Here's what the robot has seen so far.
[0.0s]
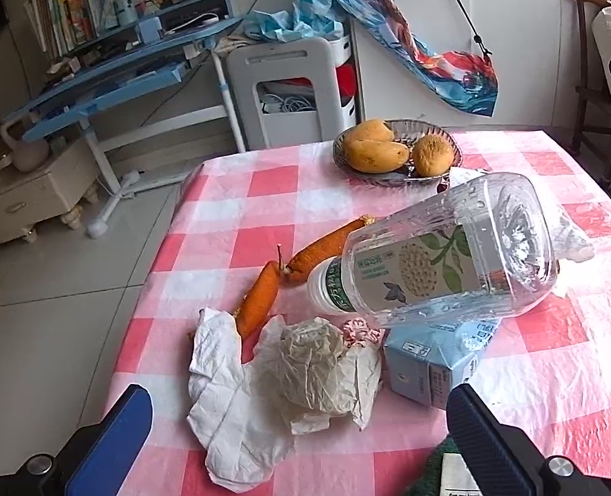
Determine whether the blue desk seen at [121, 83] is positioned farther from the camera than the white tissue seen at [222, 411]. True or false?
True.
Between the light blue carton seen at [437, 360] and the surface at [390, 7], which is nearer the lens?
The light blue carton seen at [437, 360].
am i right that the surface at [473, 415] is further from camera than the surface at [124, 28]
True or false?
False.
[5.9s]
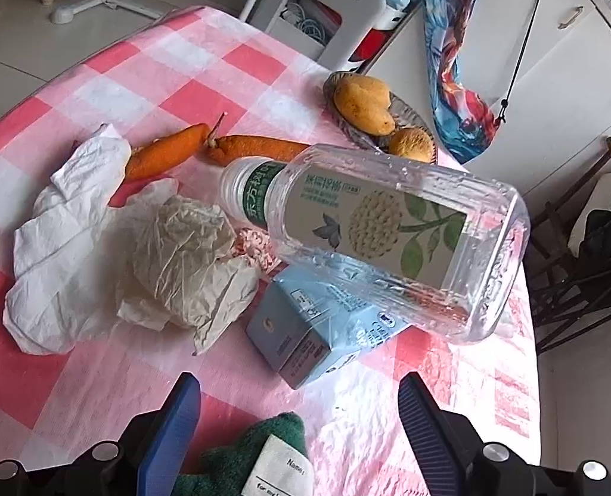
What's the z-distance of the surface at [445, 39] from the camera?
Around 1113 mm.
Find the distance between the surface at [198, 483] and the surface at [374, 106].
Around 390 mm.
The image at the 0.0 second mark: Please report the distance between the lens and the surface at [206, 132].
Around 1668 mm.
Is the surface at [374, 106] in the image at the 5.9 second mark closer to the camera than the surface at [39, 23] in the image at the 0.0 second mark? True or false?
True.
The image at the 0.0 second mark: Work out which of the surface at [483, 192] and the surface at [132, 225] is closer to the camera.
The surface at [483, 192].
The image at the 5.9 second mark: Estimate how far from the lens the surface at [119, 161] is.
Around 198 mm.
